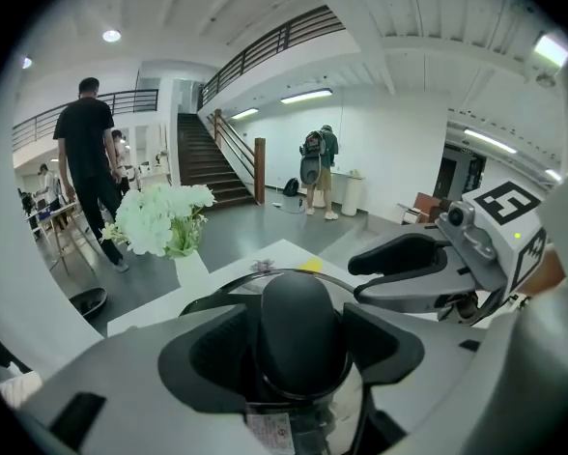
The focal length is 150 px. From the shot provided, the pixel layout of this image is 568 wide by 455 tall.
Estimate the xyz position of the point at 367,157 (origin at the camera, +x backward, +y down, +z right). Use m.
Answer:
(-2.387, -1.341, 1.562)

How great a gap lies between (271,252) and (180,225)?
1.527ft

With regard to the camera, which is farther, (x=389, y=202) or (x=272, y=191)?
(x=272, y=191)

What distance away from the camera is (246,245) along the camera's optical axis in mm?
1643

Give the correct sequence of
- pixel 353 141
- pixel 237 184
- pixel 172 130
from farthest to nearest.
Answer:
pixel 237 184 > pixel 353 141 > pixel 172 130

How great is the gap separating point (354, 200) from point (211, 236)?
2383 mm

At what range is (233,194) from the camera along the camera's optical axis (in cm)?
284.0

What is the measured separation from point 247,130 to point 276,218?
3874 mm

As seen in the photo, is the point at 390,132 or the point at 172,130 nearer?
the point at 172,130

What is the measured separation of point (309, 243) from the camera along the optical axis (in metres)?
1.700

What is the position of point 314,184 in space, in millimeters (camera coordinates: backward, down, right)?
(-2434, -754, 518)

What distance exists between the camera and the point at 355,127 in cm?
234.8

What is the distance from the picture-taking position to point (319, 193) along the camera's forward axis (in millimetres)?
2837

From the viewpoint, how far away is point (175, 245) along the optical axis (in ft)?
0.721

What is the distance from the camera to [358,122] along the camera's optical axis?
2277mm

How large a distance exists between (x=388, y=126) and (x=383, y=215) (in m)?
1.686

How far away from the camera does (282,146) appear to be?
3646 mm

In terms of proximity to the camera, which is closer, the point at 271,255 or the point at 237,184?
the point at 271,255

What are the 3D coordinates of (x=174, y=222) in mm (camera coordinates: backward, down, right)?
(-212, -9, -180)

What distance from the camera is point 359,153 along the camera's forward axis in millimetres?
2459

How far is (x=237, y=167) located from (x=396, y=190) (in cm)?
403.5

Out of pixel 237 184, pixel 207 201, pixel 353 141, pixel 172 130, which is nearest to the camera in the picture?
pixel 207 201

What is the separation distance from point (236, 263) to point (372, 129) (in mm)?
3112
